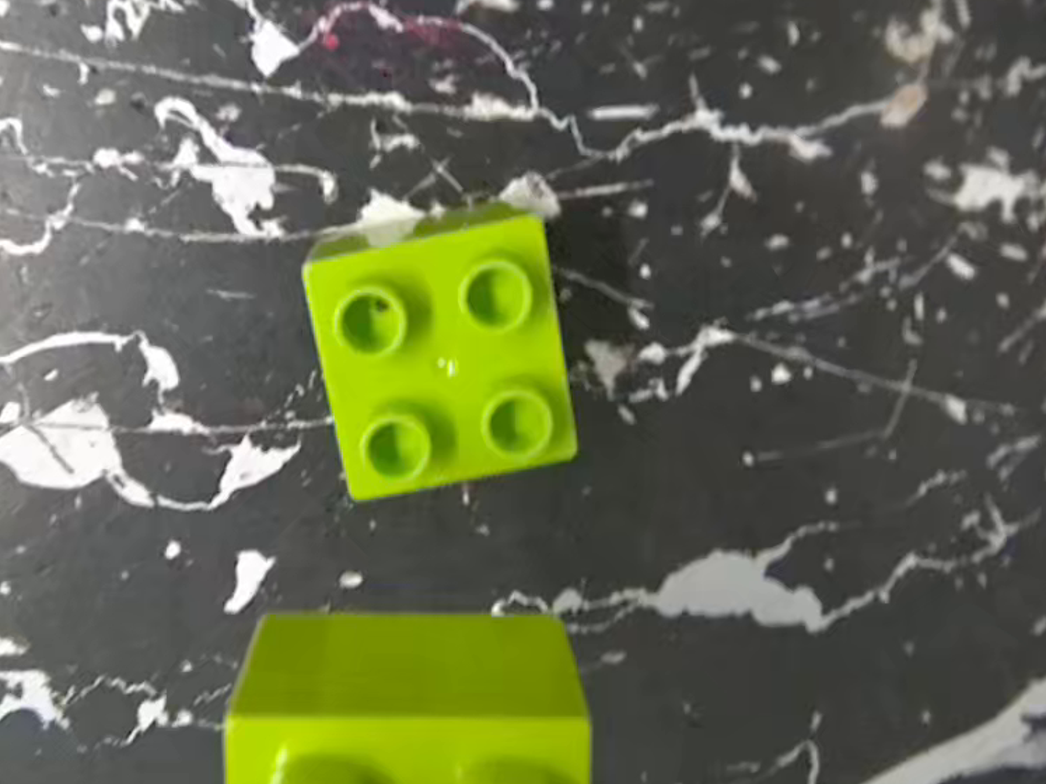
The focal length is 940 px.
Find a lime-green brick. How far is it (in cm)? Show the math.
Pixel: (434, 315)
Edges: (418, 225), (466, 479)
Size in the image = √((466 - 418)² + (479 - 225)²) = 258 px
Physical size ≈ 3.1 cm
Depth = focal length · physical size / size in the image = 940 · 3.1 / 258 = 11.3 cm
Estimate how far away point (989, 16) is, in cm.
13.4
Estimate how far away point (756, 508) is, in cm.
15.1
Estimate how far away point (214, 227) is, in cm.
14.0
